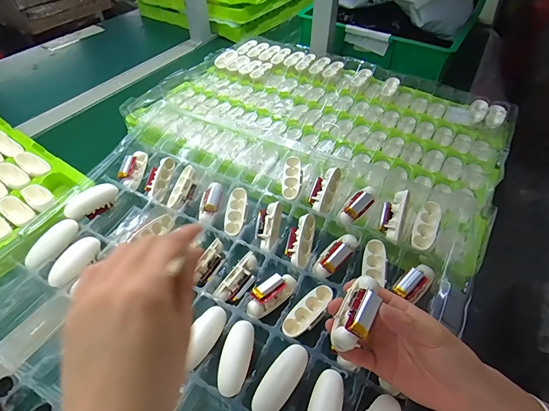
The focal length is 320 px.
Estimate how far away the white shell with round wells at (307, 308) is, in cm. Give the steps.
Edges: (330, 287), (285, 335)
Actual size ≈ 6.8 cm
Size in pixels = √((330 − 285)² + (335 − 287)²) = 66 px
Distance = focal length × actual size / size in pixels = 320 × 6.8 / 66 = 33.0 cm
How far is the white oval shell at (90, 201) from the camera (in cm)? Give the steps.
Edges: (64, 214), (117, 187)
Actual size ≈ 7.6 cm
Size in pixels = √((117 − 64)² + (214 − 187)²) = 59 px
Distance = focal length × actual size / size in pixels = 320 × 7.6 / 59 = 41.2 cm
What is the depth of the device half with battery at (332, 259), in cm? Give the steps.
Edges: (353, 235), (316, 275)
Actual size ≈ 6.2 cm
Size in pixels = √((353 − 316)² + (275 − 235)²) = 54 px
Distance = focal length × actual size / size in pixels = 320 × 6.2 / 54 = 36.7 cm
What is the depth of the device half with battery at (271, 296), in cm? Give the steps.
Edges: (247, 313), (292, 276)
Actual size ≈ 6.3 cm
Size in pixels = √((292 − 247)² + (313 − 276)²) = 58 px
Distance = focal length × actual size / size in pixels = 320 × 6.3 / 58 = 34.8 cm
